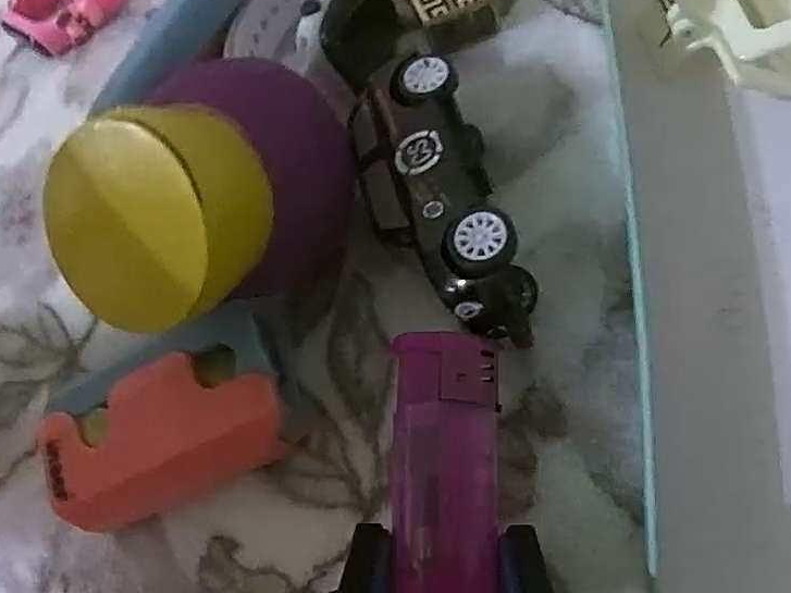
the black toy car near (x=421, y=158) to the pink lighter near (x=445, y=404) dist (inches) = 2.0
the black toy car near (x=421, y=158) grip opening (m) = 0.024
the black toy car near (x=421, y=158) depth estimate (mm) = 133
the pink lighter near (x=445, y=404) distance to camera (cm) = 12.3
